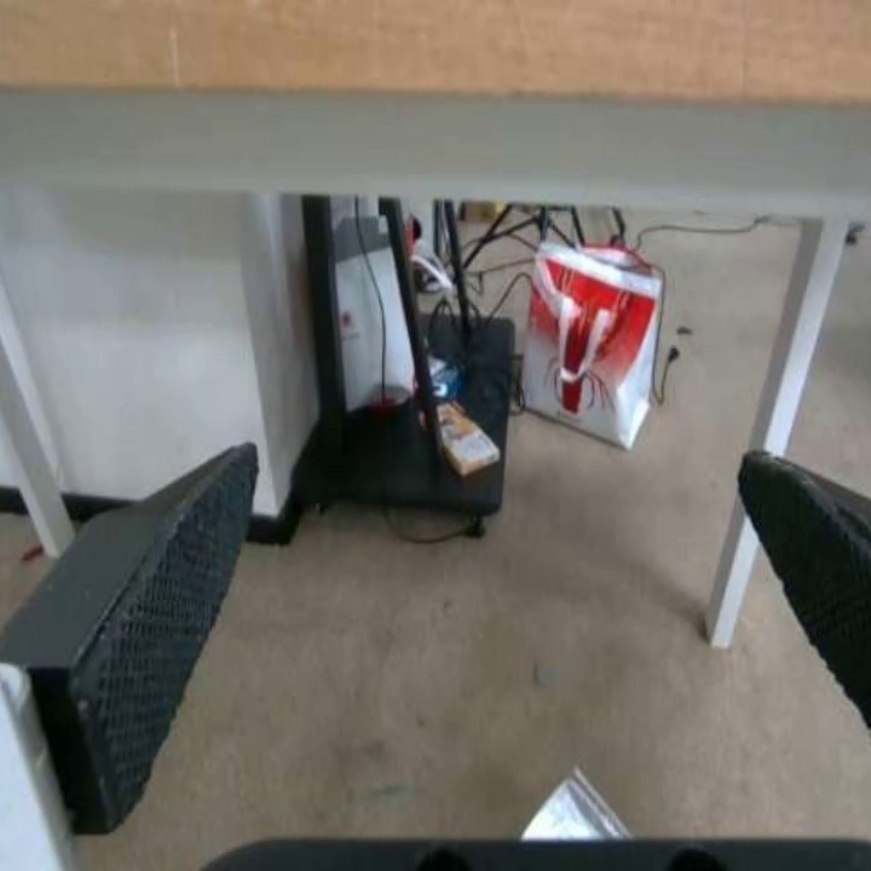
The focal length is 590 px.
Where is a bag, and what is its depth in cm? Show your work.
Location: (587, 376)
Edges: (528, 336), (653, 351)
Size in the image = √((653 - 528)² + (351 - 336)²) = 126 px
Real size ≈ 28.4 cm
Depth = focal length · real size / size in the image = 590 · 28.4 / 126 = 133.0 cm
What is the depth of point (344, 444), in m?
1.18
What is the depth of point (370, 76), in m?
0.15
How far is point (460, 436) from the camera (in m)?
1.22
